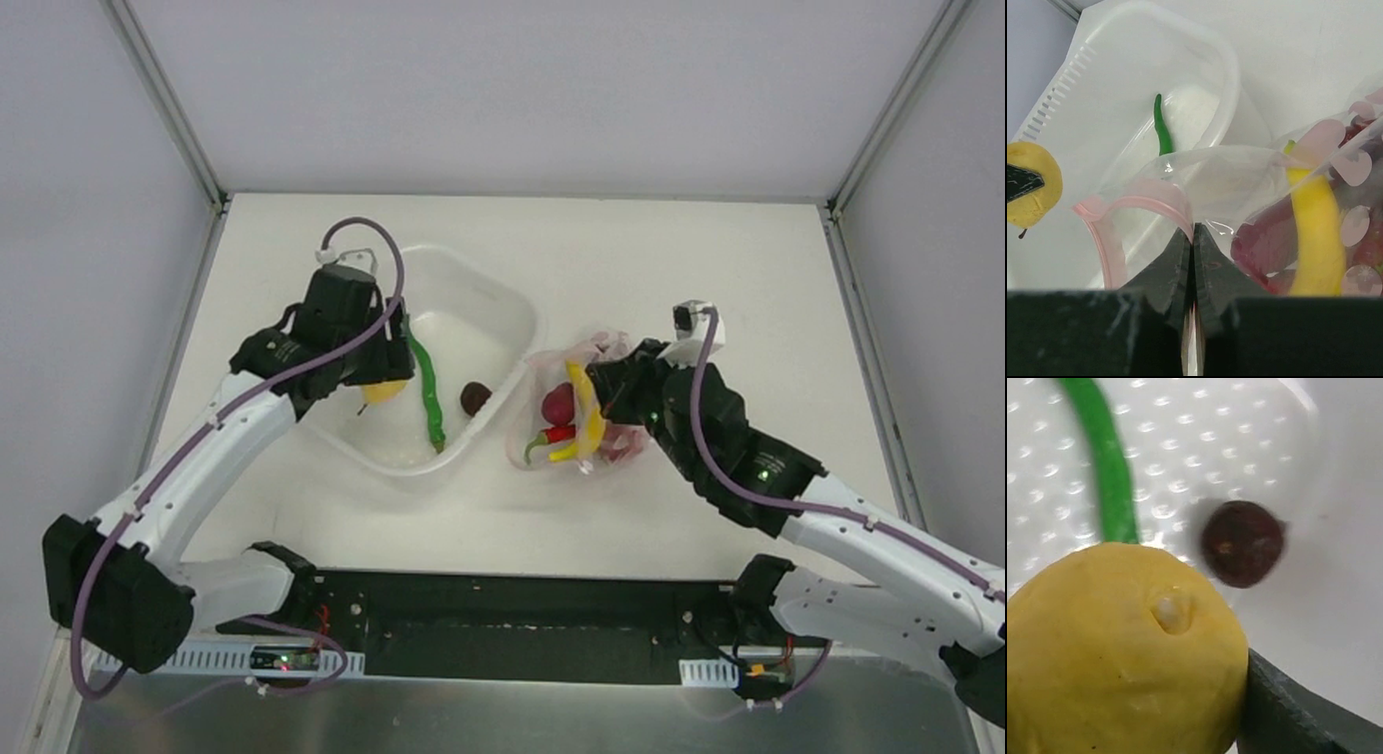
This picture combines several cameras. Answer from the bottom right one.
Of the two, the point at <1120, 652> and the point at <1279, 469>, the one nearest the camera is the point at <1120, 652>.
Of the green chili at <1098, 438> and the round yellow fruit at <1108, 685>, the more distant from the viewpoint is the green chili.
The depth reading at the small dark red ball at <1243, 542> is 31 cm.
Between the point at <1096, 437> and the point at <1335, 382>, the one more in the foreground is the point at <1096, 437>.
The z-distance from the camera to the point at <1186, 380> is 32 cm.
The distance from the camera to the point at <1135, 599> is 12 cm.
